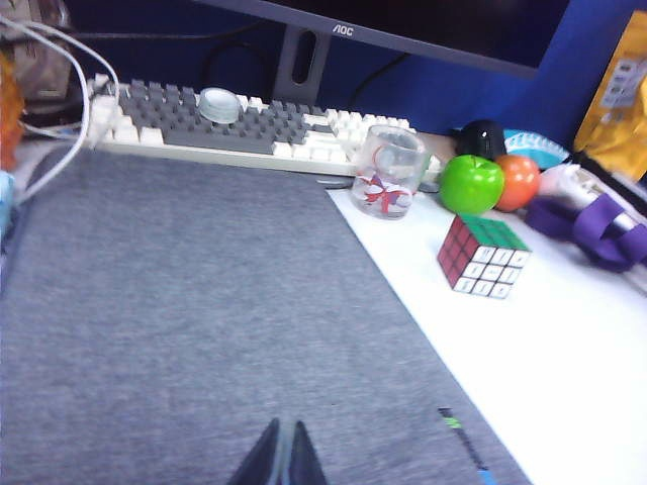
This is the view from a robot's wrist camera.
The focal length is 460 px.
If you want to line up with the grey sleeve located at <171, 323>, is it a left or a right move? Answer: left
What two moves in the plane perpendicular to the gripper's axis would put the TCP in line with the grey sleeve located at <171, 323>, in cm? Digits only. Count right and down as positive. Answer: -9.1, 10.0
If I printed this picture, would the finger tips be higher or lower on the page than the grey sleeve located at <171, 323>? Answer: lower
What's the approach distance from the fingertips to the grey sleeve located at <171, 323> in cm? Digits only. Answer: 15.7
